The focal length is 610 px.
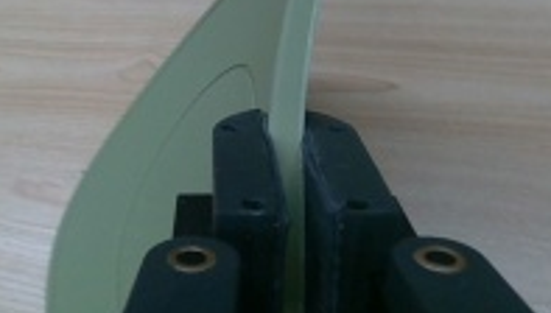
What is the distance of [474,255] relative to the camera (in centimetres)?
7.4

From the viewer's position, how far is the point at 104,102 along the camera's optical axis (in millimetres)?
247

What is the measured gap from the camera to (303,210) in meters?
0.094

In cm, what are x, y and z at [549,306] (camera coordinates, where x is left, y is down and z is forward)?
(-7.9, 4.3, 18.6)

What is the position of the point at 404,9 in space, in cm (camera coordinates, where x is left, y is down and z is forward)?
(-5.0, -5.8, 24.1)

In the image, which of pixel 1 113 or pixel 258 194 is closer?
pixel 258 194

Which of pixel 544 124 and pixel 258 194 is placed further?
pixel 544 124

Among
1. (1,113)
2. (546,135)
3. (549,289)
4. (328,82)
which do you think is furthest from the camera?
(1,113)

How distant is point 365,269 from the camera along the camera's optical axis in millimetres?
79

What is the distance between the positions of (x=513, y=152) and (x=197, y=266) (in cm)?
16.3

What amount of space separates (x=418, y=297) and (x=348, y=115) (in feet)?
0.529

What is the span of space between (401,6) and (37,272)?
0.172 metres

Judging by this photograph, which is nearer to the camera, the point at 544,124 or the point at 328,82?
the point at 544,124

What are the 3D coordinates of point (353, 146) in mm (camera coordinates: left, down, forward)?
(-12, -2, 97)

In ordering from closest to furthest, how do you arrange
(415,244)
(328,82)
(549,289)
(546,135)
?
(415,244) → (549,289) → (546,135) → (328,82)

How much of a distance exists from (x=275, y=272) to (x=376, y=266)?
0.042 ft

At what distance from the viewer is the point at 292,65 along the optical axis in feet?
0.372

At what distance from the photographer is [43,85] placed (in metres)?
0.257

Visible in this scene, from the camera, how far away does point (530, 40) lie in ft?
0.739

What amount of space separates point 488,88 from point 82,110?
6.20 inches

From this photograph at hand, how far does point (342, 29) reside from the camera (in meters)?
0.242

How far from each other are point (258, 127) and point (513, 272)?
11.8cm

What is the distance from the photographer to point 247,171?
0.087 meters
